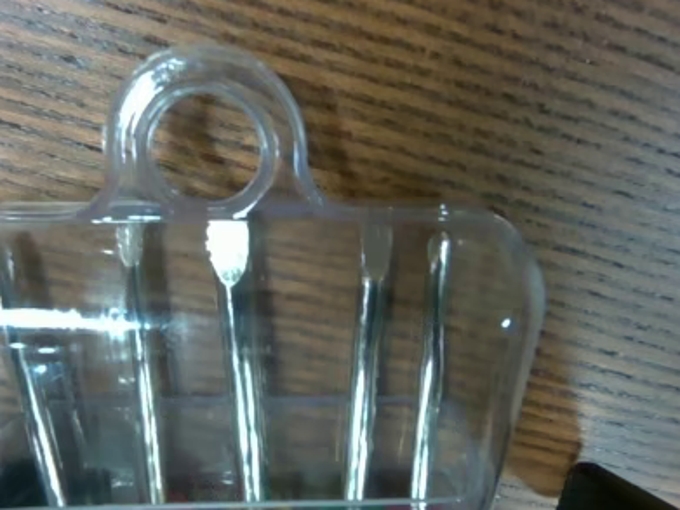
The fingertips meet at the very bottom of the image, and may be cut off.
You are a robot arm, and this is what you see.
how far the container at column 213, row 376 from gripper fingers
No need to be exact. Spell it out.
three centimetres
